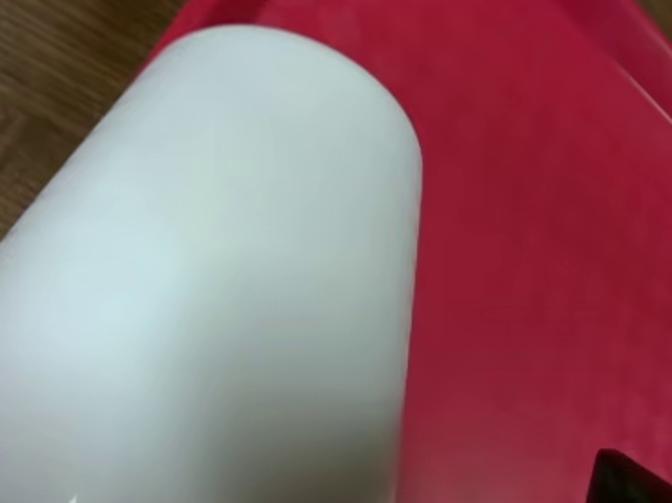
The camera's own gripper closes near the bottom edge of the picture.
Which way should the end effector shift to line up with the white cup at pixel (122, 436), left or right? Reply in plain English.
In this image, the white cup at pixel (122, 436) sits on the gripper's left.
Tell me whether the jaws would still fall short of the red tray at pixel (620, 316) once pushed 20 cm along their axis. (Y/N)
N
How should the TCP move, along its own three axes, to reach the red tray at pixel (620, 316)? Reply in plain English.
The fingertips will meet the red tray at pixel (620, 316) after a gripper-frame move of 3.7 in right, 1.5 in down and 4.7 in forward.
